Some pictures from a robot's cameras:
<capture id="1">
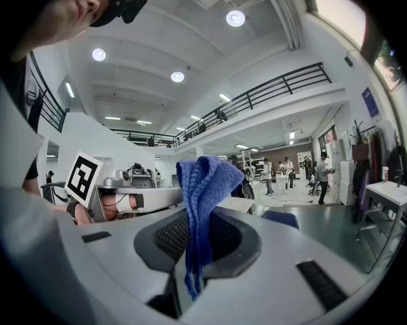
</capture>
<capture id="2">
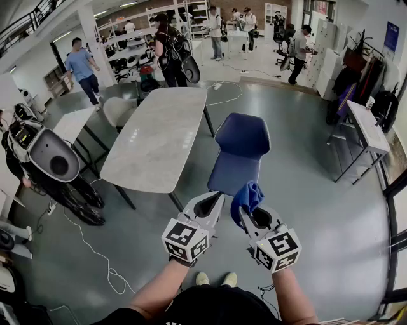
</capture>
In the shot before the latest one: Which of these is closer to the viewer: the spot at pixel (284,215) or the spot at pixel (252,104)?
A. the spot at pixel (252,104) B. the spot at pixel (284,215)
B. the spot at pixel (284,215)
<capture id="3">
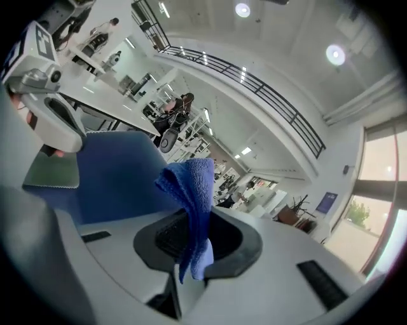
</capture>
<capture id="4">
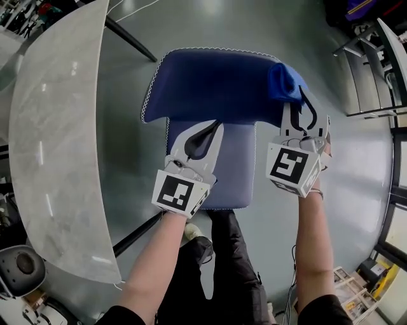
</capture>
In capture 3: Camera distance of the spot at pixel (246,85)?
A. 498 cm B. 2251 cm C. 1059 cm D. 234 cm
D. 234 cm
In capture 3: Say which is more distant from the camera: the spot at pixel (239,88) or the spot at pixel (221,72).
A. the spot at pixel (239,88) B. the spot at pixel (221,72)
B. the spot at pixel (221,72)
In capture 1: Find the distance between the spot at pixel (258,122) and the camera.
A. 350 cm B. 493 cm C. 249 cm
C. 249 cm
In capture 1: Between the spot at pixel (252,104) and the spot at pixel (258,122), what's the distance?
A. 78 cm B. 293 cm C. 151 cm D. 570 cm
A. 78 cm
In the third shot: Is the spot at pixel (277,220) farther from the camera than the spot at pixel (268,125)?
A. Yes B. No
B. No
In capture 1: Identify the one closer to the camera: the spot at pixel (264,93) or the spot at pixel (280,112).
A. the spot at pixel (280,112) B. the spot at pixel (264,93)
A. the spot at pixel (280,112)
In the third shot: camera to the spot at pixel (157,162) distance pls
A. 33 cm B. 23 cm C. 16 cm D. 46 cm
B. 23 cm
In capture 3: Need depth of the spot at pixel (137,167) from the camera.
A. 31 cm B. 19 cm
B. 19 cm
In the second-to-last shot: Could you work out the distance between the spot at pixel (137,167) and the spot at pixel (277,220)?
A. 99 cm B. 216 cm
B. 216 cm
